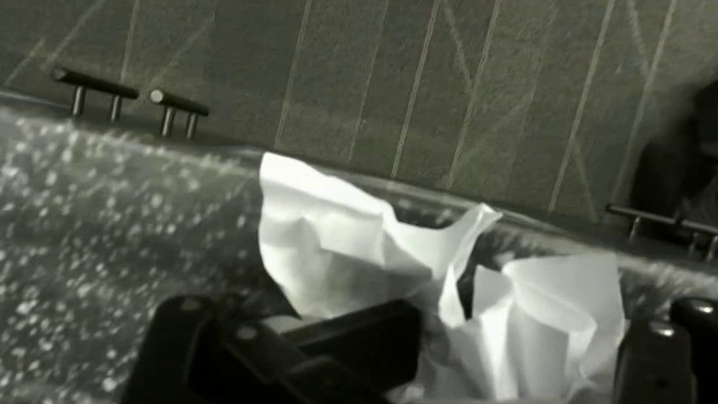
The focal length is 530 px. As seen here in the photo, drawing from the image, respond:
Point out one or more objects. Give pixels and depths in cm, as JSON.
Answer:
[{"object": "crumpled white paper", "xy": [378, 253], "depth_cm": 13.8}]

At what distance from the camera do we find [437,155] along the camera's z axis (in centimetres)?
102.3

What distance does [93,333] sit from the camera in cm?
14.3

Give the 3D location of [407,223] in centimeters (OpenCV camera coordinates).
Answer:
(1.3, 0.6, 14.5)

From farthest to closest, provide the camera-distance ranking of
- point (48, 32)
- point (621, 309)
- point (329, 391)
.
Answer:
1. point (48, 32)
2. point (621, 309)
3. point (329, 391)

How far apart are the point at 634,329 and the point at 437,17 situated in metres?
0.949

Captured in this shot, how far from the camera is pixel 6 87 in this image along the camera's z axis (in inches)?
38.55

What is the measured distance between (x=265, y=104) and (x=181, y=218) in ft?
2.913

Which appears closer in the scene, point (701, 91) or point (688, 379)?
point (688, 379)

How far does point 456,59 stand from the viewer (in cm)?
100.3

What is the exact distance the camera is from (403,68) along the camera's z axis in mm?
1001

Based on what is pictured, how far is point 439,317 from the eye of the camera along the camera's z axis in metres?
0.136

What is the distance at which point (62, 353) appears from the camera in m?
0.144

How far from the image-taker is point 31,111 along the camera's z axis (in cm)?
14.0

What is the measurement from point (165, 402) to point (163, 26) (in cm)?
101.3

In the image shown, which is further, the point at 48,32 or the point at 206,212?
the point at 48,32

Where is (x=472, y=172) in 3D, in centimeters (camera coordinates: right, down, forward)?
(21.6, -5.6, 102.9)

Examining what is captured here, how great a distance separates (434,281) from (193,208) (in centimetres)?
6.7
